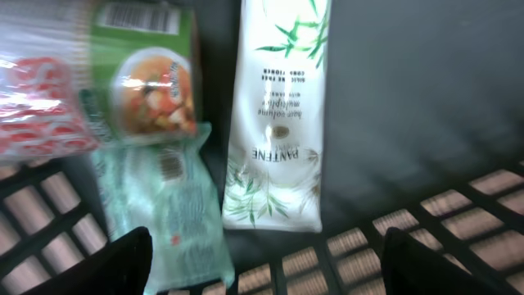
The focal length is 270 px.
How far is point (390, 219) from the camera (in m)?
0.193
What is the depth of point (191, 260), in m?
0.185
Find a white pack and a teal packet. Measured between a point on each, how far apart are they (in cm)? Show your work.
White pack: at (272, 197), depth: about 18.8 cm
Teal packet: at (159, 195), depth: about 17.2 cm
Offset in the image plane: about 7.4 cm
Depth offset = 18.8 - 17.2 = 1.6 cm
Straight-line distance = sqrt(offset in the image plane^2 + depth offset^2) = sqrt(7.4^2 + 1.6^2) = 7.6 cm
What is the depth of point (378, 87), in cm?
18.9
